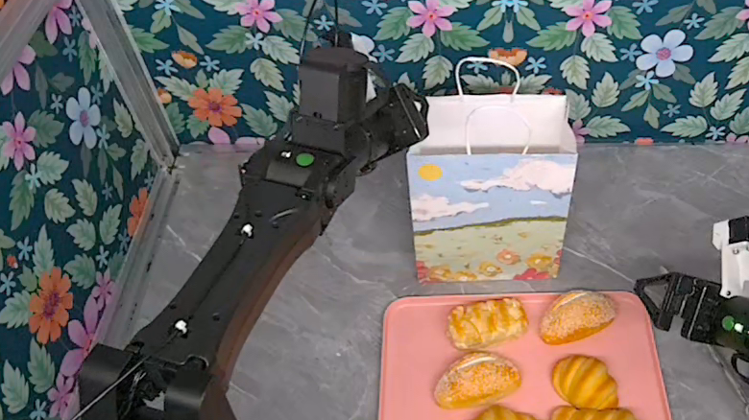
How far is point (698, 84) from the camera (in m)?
1.171
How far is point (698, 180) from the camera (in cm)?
118.4
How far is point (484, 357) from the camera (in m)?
0.934
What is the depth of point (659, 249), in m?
1.099
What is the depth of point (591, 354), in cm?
97.8
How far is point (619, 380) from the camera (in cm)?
94.9
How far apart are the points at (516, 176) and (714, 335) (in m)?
0.302
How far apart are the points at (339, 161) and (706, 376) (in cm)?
61.3
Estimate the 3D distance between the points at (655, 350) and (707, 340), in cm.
20.6
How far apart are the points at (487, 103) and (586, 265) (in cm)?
31.2
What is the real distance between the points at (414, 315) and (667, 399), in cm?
36.7
